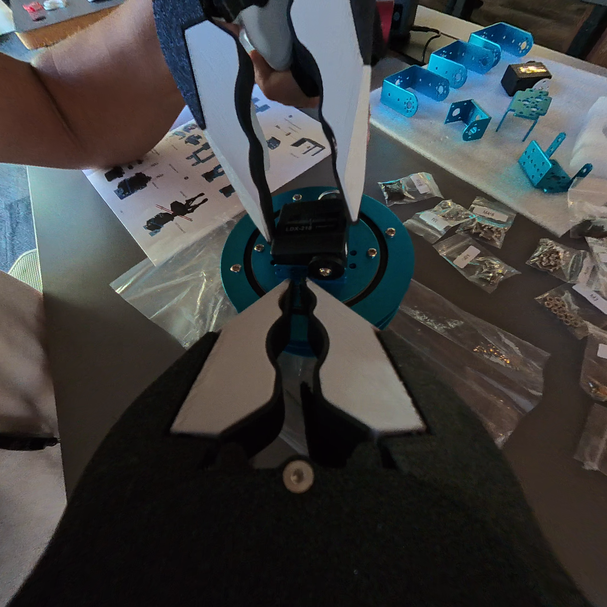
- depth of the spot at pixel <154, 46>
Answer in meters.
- It's 0.227 meters away.
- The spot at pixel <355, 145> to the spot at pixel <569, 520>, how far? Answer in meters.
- Just about 0.238 meters.
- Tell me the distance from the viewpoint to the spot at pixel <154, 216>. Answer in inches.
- Close to 12.0 inches.
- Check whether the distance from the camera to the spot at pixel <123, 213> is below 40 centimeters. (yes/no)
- yes
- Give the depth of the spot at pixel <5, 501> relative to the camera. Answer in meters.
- I'd say 0.169 meters.
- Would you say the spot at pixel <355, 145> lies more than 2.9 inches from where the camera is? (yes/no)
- yes
